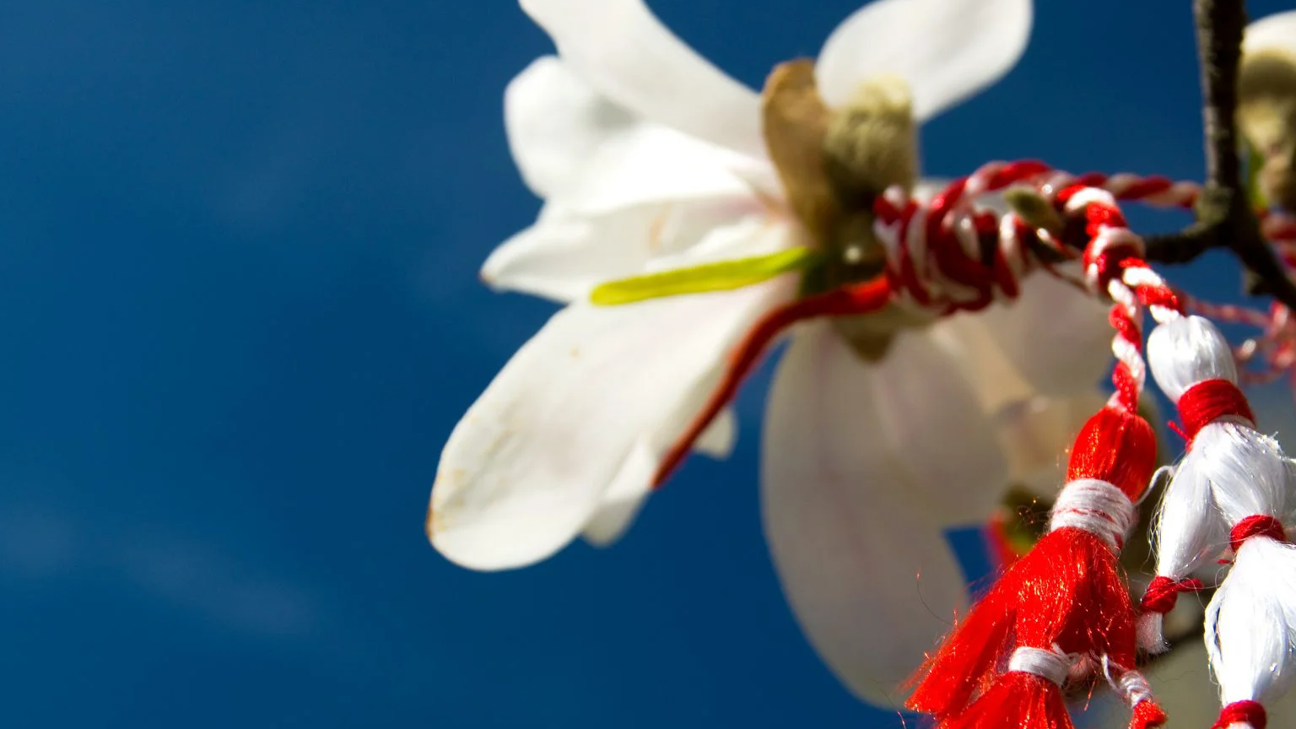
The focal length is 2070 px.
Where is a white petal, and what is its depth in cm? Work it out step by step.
Location: (849, 525)
Endpoints: (797, 335), (897, 701)
Size in the image = √((897 − 797)² + (701 − 335)²) = 379 px
Real size ≈ 4.2 cm
Depth = focal length × real size / size in the image = 2070 × 4.2 / 379 = 22.9 cm
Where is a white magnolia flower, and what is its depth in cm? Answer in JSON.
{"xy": [723, 286], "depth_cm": 20.7}
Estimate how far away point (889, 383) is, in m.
0.232
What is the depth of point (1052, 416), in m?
0.240
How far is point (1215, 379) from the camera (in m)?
0.159
